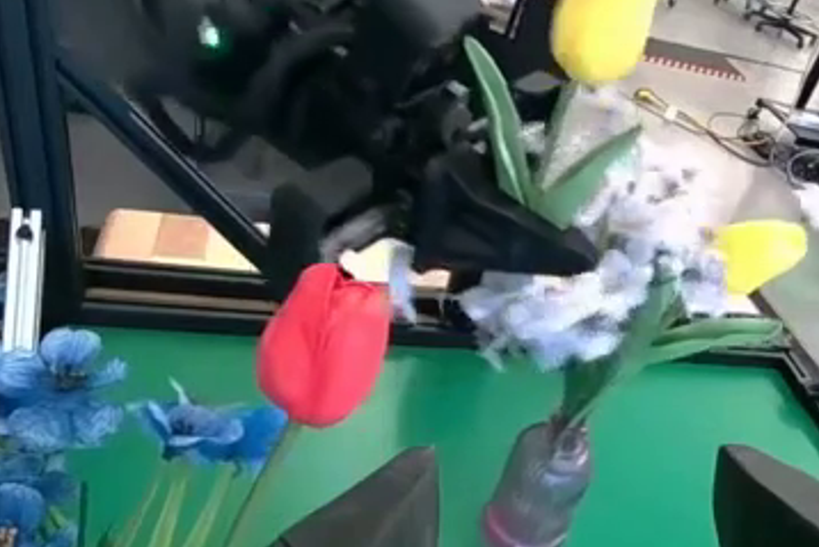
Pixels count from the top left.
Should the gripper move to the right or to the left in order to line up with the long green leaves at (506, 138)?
left
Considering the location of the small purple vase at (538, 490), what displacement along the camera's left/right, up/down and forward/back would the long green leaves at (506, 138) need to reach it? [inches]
right 0.9 inches, down 7.2 inches, forward 7.6 inches
